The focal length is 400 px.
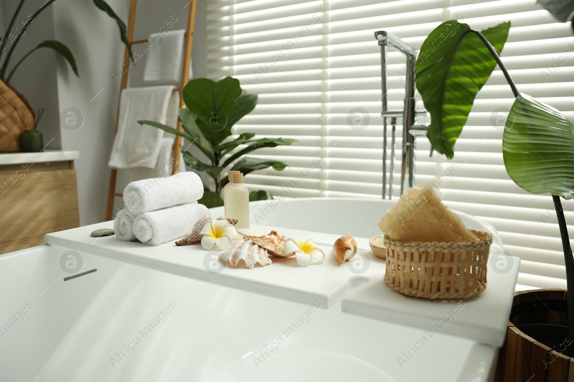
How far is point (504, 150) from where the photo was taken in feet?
2.29

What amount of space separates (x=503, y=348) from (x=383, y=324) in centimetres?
40

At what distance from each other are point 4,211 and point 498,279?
180cm

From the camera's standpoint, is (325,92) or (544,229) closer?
(544,229)

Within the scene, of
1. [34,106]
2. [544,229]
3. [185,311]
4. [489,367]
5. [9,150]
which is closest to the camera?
[489,367]

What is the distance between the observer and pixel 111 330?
1.05 metres

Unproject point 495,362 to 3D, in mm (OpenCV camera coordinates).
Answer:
(301, 247, 578)

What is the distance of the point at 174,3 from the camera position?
7.47 ft

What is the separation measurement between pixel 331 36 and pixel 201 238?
4.43 ft

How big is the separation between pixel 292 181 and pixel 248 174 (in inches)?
11.0

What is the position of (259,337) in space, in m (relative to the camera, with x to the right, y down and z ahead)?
(-0.09, 0.45, 1.23)

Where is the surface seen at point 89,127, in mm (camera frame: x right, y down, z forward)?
(-1135, -362, 2301)

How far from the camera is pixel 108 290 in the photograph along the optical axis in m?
1.09

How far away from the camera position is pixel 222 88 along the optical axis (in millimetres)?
1688

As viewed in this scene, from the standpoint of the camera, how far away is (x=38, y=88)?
2.18 metres

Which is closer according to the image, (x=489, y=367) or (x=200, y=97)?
(x=489, y=367)

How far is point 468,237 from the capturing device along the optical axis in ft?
2.05

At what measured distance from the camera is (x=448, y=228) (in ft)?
2.04

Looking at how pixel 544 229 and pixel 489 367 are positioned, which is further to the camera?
pixel 544 229

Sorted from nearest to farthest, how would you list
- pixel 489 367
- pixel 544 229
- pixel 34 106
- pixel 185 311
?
pixel 489 367, pixel 185 311, pixel 544 229, pixel 34 106

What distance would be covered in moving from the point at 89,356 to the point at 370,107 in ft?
4.68

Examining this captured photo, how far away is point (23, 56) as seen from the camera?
87.0 inches

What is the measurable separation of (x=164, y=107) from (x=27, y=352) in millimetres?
1456
